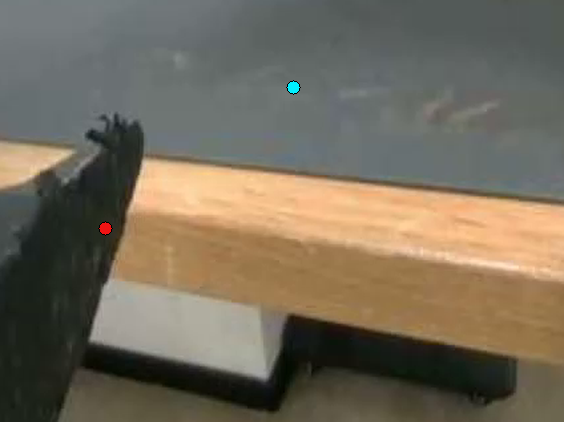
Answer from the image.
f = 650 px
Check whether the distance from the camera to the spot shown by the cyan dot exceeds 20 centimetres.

Yes

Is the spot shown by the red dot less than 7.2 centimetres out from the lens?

No

